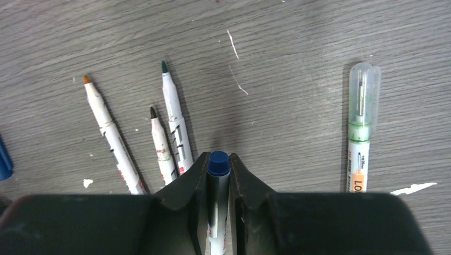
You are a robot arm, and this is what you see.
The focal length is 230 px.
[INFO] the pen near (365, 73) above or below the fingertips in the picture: above
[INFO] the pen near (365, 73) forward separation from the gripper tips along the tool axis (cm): 2
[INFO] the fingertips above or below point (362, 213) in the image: above
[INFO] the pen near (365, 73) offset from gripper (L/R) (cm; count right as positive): 8
